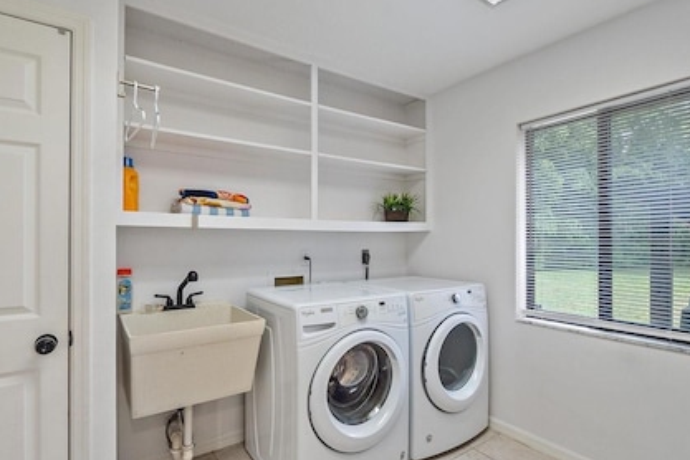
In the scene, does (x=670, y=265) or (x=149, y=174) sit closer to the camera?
(x=670, y=265)

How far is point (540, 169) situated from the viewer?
230cm

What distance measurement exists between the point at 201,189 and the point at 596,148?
2.25 meters

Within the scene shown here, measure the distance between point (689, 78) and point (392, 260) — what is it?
205 cm

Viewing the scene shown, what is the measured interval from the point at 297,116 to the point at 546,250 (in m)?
1.84

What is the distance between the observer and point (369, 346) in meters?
1.96

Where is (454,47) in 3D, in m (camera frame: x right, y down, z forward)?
(0.66, -1.08, 2.25)

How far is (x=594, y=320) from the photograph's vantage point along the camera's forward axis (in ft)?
6.62

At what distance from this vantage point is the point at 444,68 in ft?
8.27

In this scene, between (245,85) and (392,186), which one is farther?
(392,186)

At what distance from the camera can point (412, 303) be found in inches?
79.9

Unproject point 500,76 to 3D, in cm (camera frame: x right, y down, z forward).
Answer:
(103, -100, 246)

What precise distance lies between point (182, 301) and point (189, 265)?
219mm

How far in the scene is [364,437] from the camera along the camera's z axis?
1767 millimetres

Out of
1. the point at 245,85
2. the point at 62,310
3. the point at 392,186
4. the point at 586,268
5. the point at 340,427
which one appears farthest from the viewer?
the point at 392,186

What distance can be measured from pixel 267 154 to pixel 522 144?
1636 millimetres

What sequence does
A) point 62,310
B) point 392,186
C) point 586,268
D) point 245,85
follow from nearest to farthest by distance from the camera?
point 62,310 → point 586,268 → point 245,85 → point 392,186

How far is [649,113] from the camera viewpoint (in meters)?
1.86

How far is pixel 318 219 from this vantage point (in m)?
2.50

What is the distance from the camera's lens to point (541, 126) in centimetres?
229

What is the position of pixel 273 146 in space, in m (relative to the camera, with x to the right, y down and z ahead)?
(-0.43, -0.50, 2.28)

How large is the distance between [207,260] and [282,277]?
1.62ft

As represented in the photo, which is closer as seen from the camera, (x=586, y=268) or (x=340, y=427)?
(x=340, y=427)
